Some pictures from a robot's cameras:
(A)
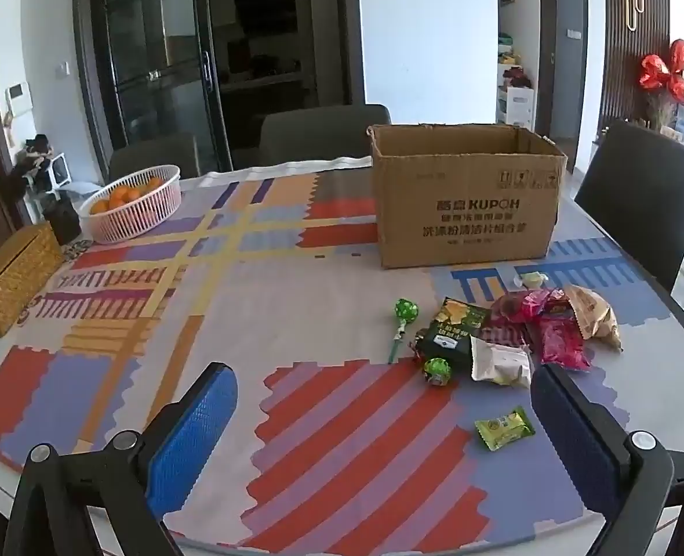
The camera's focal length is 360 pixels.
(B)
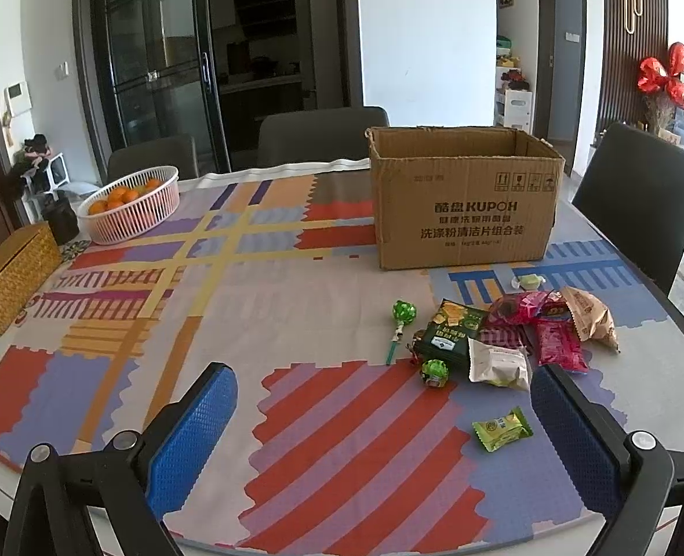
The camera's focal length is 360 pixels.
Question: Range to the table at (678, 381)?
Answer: 23 cm

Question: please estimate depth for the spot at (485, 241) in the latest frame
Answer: 42 cm

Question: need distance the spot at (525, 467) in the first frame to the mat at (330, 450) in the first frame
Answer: 16 cm

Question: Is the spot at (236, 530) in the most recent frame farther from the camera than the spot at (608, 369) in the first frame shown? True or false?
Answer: false

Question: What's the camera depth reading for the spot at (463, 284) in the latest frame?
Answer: 41 cm

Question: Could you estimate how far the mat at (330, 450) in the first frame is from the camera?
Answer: 26 cm

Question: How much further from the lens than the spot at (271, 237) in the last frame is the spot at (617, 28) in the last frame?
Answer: 89 cm

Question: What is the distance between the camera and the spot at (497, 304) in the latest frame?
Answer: 35 cm

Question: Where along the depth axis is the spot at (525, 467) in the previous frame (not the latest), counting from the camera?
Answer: 22 cm

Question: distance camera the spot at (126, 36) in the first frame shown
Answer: 132 cm

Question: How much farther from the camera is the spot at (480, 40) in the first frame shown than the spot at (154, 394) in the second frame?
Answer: 87 cm

